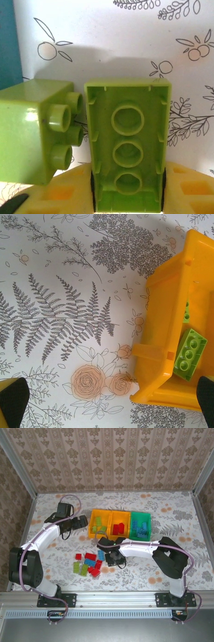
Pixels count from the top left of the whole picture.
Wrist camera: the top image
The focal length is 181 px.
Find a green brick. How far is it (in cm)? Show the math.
Pixel: (127, 144)
Opposite edges: (90, 145), (165, 145)
Size in pixels = 165 - 90 = 75 px
True size: about 3.2 cm
Distance = focal length * true size / size in pixels = 181 * 3.2 / 75 = 7.7 cm
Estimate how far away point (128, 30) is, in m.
0.074
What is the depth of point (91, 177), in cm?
8.2
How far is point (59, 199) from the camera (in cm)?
6.5
